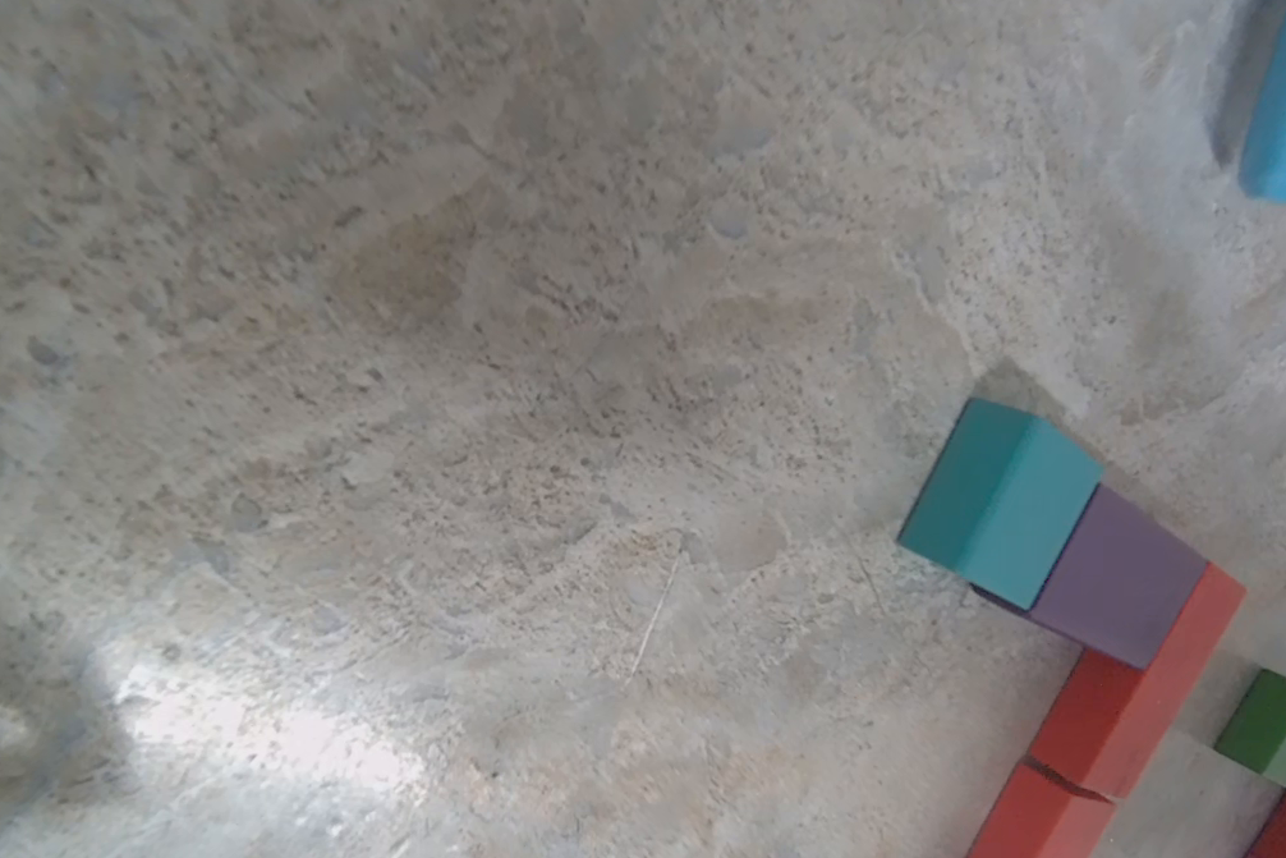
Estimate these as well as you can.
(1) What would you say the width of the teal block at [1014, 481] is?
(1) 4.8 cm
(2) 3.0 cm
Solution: 2
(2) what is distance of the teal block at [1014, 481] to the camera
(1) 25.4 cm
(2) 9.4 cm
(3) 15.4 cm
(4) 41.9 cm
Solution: 3
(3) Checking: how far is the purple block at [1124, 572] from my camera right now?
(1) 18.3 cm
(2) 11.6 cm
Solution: 1
